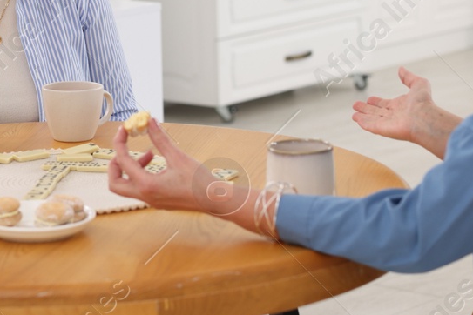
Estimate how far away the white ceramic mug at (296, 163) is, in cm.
171.8
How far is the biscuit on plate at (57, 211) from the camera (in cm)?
166.0
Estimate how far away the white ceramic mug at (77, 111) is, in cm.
214.6
